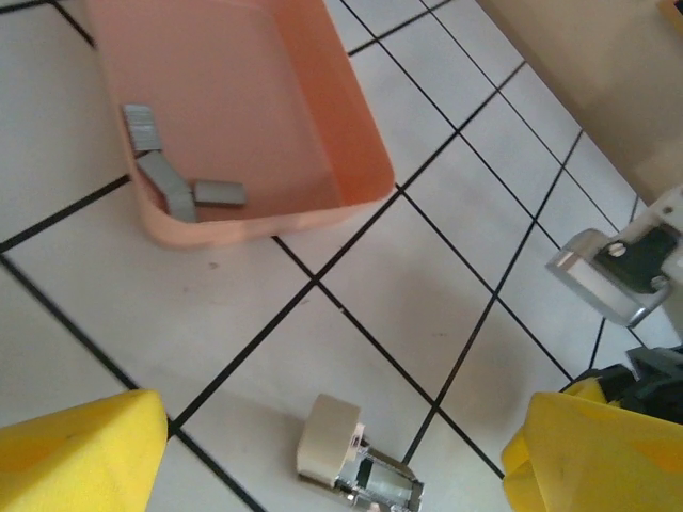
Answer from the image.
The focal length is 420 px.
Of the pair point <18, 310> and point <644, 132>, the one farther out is point <644, 132>.
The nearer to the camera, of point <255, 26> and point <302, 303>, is point <302, 303>.
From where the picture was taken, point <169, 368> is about 7.1 inches away.
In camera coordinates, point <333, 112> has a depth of 10.0 inches.
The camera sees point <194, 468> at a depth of 6.8 inches.
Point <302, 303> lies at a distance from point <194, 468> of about 3.6 inches.
